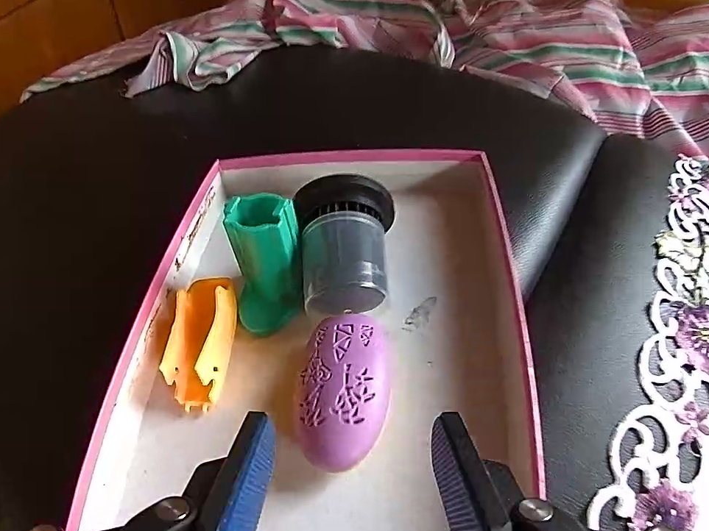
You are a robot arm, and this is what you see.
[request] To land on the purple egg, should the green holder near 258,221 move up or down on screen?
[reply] down
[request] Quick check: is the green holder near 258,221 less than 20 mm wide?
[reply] nope
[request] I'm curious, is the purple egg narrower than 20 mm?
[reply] nope
